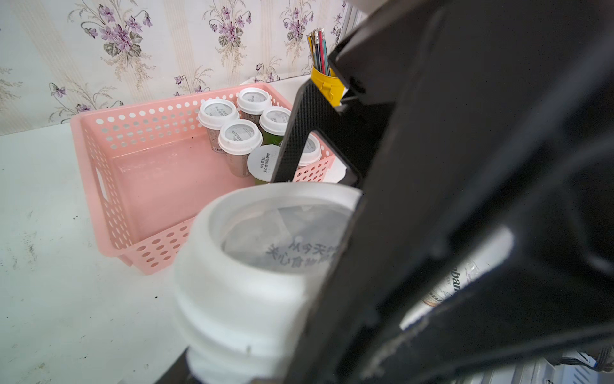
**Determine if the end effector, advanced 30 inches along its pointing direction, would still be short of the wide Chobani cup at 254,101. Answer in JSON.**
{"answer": false}

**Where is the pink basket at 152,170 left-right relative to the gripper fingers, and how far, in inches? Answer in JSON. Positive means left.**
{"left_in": 10.6}

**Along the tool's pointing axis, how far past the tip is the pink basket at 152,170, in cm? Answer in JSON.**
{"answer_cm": 29.4}

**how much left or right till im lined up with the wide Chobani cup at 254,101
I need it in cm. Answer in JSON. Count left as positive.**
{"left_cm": 9.9}

